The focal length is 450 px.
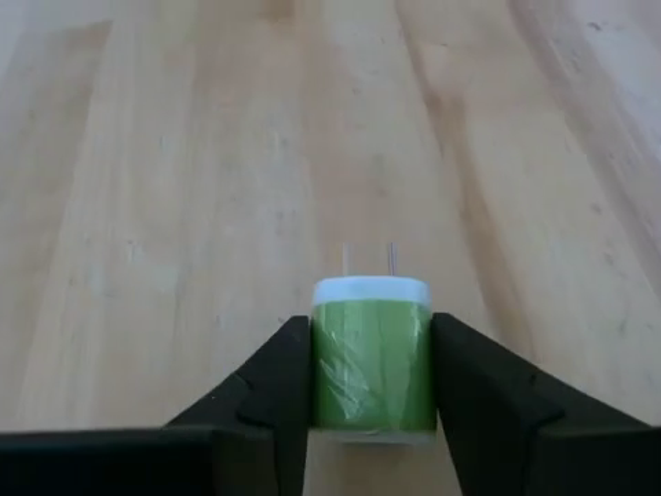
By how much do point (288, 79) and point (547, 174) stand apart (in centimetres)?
11.7

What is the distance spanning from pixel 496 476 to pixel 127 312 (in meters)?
0.125

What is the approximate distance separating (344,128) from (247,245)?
65mm

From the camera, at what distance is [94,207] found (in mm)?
175

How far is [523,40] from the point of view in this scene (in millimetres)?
203

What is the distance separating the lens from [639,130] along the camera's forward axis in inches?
6.77

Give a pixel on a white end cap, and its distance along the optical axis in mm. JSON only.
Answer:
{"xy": [372, 290], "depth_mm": 101}

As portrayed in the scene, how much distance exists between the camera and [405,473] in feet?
0.389

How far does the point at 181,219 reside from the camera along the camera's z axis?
0.168 m

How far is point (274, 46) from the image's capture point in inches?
8.48

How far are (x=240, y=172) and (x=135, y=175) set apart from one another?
0.144 feet

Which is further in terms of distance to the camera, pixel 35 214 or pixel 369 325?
pixel 35 214

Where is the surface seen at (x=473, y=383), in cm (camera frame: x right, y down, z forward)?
(2.5, 2.4, 7.8)

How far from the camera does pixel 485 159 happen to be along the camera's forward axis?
6.73 inches

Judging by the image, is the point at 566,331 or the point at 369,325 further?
the point at 566,331

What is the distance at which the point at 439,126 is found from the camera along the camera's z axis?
18.1 centimetres

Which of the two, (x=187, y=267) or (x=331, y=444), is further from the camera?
(x=187, y=267)

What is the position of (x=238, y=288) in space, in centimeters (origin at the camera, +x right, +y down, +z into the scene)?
(-3.1, 1.4, 15.1)
